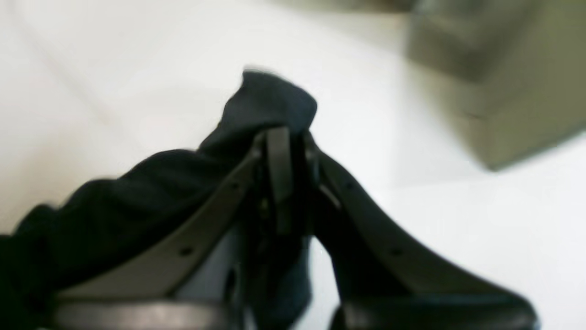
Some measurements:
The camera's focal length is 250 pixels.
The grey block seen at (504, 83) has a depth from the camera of 390 millimetres.
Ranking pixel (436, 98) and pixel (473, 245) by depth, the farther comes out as pixel (436, 98).
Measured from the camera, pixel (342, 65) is 402 millimetres away.
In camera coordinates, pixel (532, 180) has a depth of 413 millimetres.
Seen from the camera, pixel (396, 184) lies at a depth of 339 millimetres.
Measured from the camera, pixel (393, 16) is 495 millimetres away.
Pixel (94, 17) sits 319 millimetres from the camera.
